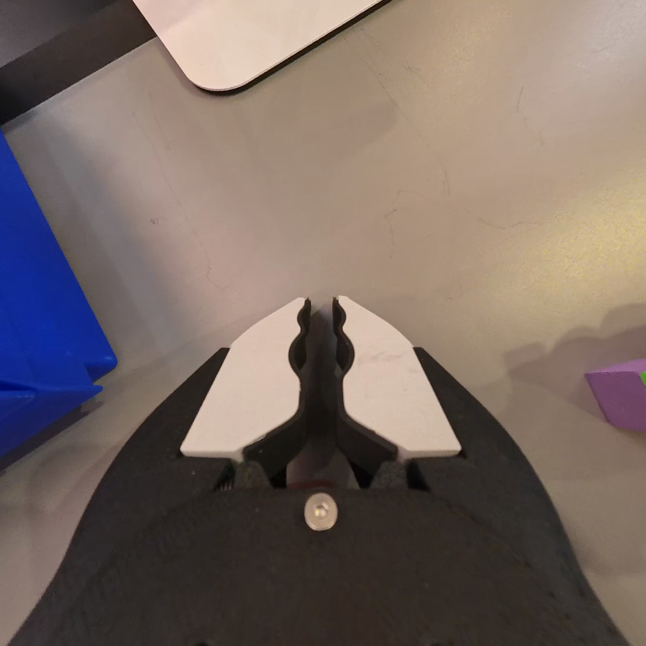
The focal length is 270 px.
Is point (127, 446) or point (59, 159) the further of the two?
point (59, 159)

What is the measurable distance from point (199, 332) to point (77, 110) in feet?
0.588

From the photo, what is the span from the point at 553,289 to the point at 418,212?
8.0 centimetres

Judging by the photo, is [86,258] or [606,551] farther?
[86,258]

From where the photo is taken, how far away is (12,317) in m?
0.103

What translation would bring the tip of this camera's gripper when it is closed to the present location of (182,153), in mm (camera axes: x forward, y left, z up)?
(28, 88, 96)

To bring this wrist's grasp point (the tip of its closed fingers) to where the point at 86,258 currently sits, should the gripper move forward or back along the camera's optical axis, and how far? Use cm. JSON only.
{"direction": "forward", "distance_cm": 1.9}

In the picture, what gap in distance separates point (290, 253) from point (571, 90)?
0.190 m

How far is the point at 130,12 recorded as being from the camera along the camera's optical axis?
19.4 centimetres

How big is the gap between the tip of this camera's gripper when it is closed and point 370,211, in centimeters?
6.1

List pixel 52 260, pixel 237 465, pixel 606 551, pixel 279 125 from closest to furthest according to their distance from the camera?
pixel 237 465, pixel 606 551, pixel 52 260, pixel 279 125

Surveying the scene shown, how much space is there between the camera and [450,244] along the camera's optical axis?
0.487 ft

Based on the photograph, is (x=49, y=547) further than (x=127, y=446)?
Yes

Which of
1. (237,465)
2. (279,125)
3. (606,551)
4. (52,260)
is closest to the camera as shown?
(237,465)

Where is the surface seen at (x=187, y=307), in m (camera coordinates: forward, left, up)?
(0.152, 0.076, 0.009)

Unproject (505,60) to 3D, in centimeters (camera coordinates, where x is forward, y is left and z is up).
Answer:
(16.5, -11.2, 16.0)

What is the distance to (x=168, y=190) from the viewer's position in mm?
166

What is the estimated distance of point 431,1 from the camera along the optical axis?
0.177 m

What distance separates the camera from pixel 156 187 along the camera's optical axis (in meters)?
0.167

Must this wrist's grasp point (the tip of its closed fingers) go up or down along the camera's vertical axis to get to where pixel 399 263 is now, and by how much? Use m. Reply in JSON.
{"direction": "up", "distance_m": 0.022}

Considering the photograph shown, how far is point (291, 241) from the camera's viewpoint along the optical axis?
0.155 m

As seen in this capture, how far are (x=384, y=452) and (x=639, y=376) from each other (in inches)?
4.63

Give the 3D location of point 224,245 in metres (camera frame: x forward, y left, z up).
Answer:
(0.157, 0.057, 0.045)

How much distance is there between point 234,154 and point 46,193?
123mm

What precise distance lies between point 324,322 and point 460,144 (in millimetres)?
131

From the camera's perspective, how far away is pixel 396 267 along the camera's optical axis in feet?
0.487

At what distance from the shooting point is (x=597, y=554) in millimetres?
118
